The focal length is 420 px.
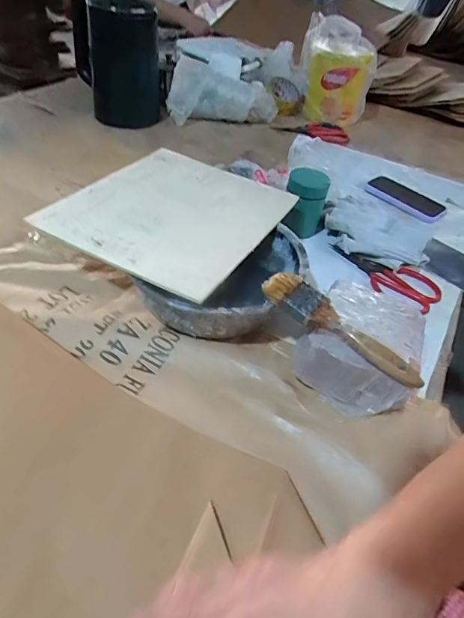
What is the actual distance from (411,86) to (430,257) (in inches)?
36.51

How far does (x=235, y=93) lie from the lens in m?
1.030

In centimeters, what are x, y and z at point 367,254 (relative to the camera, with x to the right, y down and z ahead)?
(20.6, -8.3, 64.3)

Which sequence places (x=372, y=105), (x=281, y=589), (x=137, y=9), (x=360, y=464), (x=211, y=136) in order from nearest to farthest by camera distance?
(x=281, y=589), (x=360, y=464), (x=137, y=9), (x=211, y=136), (x=372, y=105)

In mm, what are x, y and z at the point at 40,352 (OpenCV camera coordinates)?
(-182, 42, 401)

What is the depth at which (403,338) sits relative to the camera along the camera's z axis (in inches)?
17.75

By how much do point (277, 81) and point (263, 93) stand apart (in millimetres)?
157

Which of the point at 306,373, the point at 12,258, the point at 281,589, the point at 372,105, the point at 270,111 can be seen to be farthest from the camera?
the point at 372,105

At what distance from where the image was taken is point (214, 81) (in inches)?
39.98

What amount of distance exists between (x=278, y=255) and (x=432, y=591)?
1.267 feet

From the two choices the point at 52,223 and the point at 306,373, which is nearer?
the point at 306,373

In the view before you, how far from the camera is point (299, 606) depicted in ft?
0.880

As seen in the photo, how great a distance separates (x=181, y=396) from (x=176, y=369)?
0.103ft

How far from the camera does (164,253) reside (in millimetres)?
476

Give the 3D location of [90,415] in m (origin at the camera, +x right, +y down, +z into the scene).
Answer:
(-0.125, 0.094, 0.373)

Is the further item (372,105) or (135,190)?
(372,105)

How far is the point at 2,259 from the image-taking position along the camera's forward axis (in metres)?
0.551

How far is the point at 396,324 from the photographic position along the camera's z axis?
18.39 inches

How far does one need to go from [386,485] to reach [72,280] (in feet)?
1.389

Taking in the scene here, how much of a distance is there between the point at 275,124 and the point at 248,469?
37.49 inches

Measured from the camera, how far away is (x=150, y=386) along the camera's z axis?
439 mm

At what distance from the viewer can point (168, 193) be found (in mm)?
573

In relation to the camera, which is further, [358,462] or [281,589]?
[358,462]
